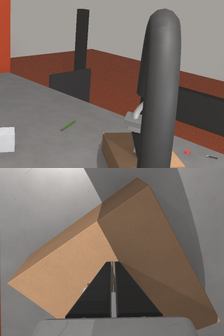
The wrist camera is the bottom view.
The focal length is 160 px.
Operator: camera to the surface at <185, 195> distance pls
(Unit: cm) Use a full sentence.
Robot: The surface at <185, 195> sits 20.0cm from the camera.
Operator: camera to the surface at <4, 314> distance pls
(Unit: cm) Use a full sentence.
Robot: The surface at <4, 314> sits 30.5cm from the camera.
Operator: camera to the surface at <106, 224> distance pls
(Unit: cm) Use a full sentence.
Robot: The surface at <106, 224> sits 14.9cm from the camera.
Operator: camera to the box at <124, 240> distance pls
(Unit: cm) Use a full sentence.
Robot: The box at <124, 240> sits 15.9cm from the camera.
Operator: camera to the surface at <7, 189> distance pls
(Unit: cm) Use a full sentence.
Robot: The surface at <7, 189> sits 19.0cm from the camera.
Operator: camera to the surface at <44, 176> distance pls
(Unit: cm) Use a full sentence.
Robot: The surface at <44, 176> sits 18.4cm from the camera.
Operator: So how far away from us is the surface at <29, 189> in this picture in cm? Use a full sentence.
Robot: In camera coordinates, the surface at <29, 189> has a depth of 19.1cm.
